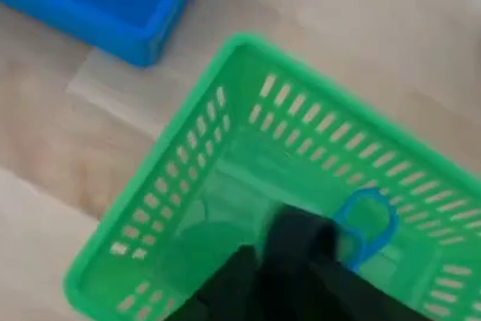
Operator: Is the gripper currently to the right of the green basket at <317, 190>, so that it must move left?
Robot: no
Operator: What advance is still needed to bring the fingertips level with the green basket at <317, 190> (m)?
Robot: ~0.085 m
